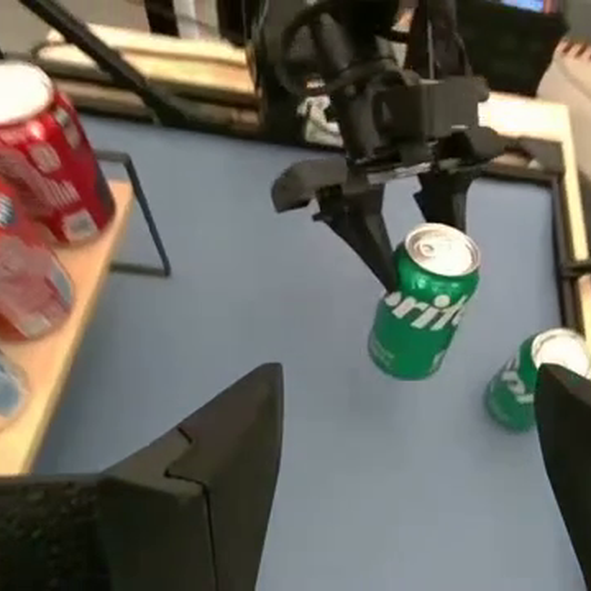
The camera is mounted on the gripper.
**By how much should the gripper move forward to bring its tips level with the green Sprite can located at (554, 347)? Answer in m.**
About 0.309 meters.

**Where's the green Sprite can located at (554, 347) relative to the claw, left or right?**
Right.

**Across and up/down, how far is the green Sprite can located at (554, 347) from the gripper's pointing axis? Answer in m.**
0.149 meters to the right and 0.139 meters down.

